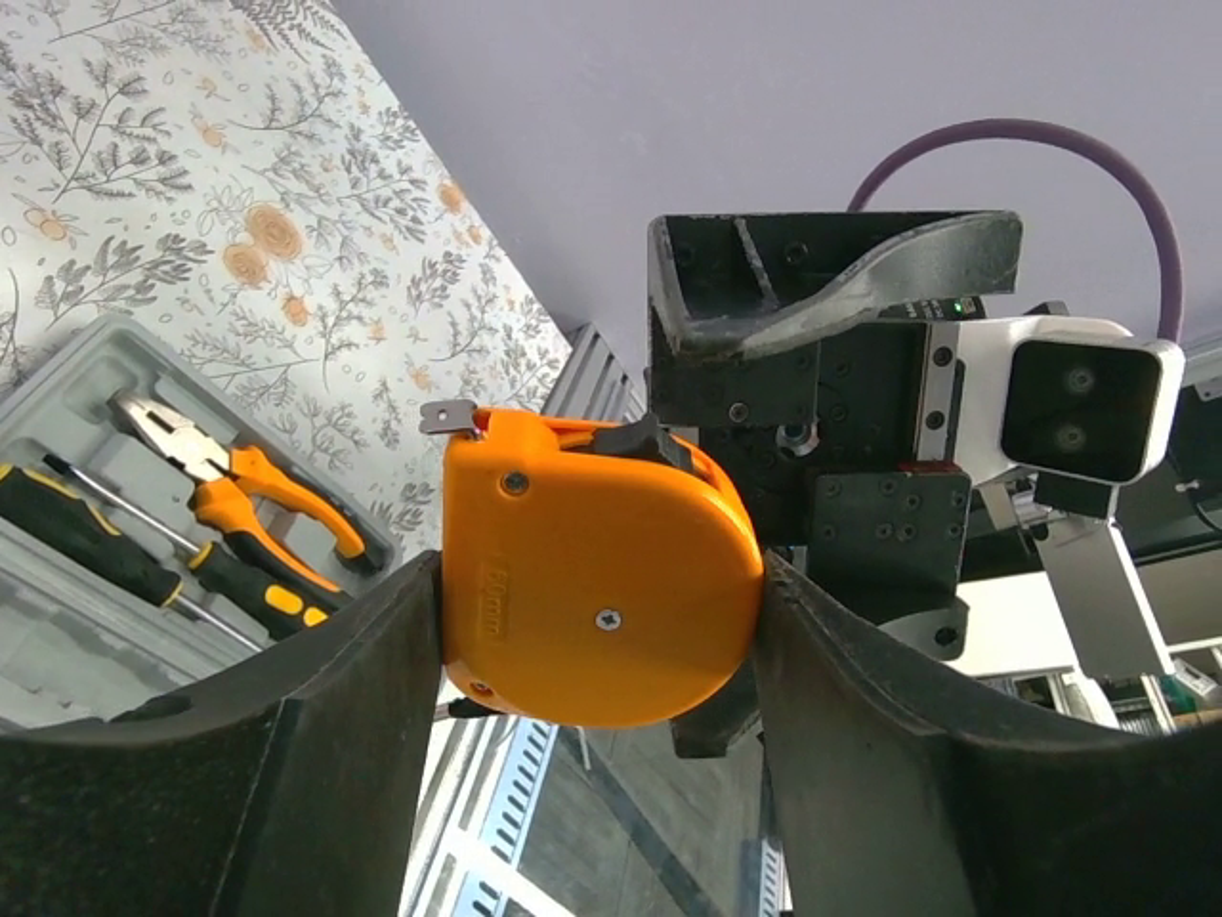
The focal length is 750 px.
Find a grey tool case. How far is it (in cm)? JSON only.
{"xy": [86, 650], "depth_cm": 30.0}
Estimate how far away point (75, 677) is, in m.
0.295
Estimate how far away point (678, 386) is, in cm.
22.1
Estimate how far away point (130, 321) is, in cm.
35.2
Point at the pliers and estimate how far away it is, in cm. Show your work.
Position in the image: (231, 472)
Edge pixels: (217, 530), (266, 455)
Apparent span = √((266 - 217)² + (530 - 455)²) = 90 px
Physical span ≈ 4.6 cm
Distance from the camera = focal length × physical span / apparent span = 750 × 4.6 / 90 = 38.3 cm
